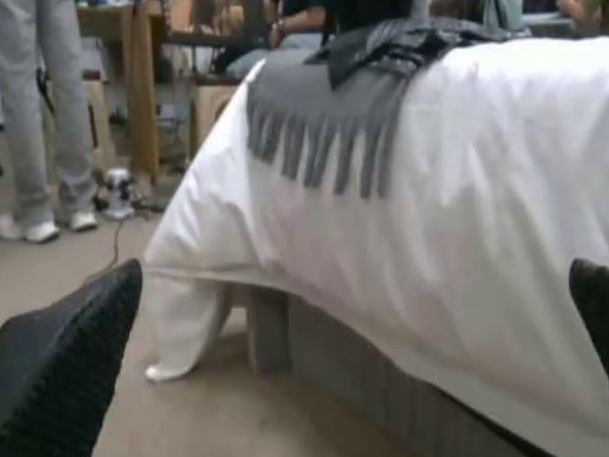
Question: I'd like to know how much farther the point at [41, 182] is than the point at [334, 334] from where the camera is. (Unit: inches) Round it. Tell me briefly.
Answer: My estimate is 36 inches.

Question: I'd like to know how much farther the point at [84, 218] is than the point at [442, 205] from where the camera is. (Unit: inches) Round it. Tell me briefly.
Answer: My estimate is 59 inches.

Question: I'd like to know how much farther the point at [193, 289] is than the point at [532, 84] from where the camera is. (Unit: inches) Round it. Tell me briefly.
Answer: My estimate is 22 inches.

